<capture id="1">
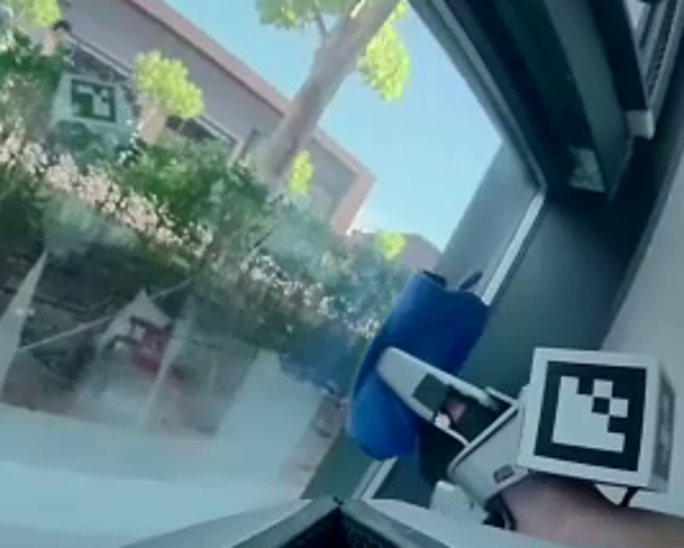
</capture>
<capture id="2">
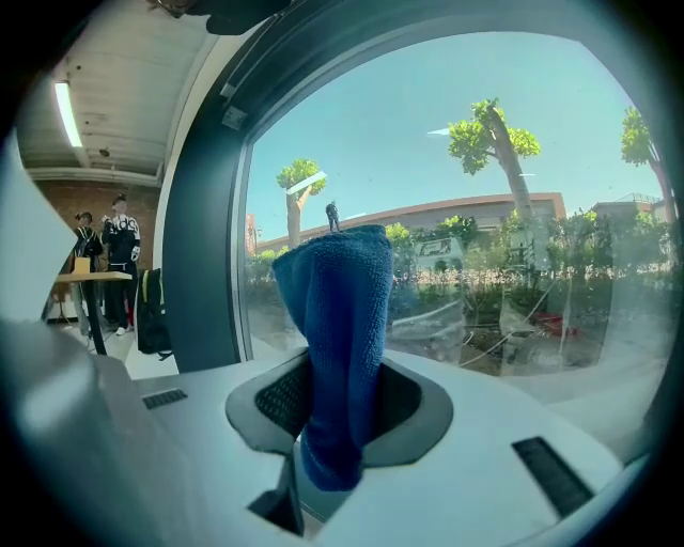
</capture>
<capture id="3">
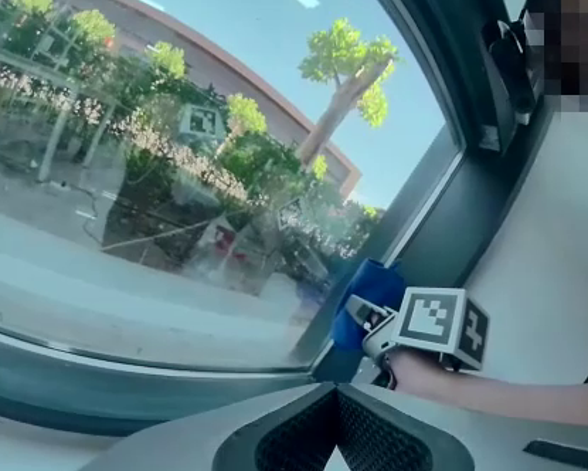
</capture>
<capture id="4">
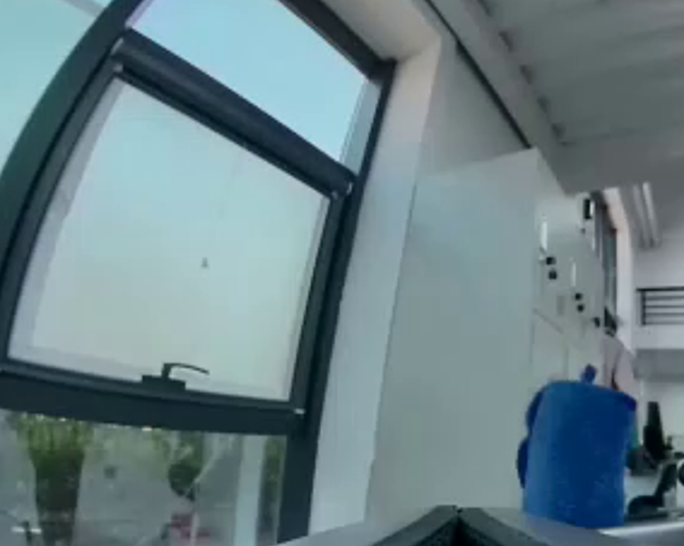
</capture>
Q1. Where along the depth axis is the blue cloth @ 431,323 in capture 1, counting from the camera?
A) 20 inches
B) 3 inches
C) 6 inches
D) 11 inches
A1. D

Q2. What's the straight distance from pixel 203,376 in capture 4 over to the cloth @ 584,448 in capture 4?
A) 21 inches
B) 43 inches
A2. B

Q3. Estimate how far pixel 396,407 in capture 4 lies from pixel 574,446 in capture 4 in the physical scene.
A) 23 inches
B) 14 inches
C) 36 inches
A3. C

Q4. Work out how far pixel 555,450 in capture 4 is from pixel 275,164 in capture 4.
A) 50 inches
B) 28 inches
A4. A

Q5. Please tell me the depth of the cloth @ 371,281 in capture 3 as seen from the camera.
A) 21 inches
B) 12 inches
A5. B

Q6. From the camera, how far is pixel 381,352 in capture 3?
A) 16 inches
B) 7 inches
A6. B

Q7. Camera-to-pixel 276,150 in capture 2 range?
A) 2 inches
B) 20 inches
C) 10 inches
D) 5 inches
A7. C

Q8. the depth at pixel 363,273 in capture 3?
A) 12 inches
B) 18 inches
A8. A

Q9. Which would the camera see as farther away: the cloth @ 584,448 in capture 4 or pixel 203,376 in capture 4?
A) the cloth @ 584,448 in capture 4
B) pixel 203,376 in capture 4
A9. B

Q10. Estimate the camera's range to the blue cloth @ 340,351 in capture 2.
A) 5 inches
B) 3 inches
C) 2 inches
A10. B

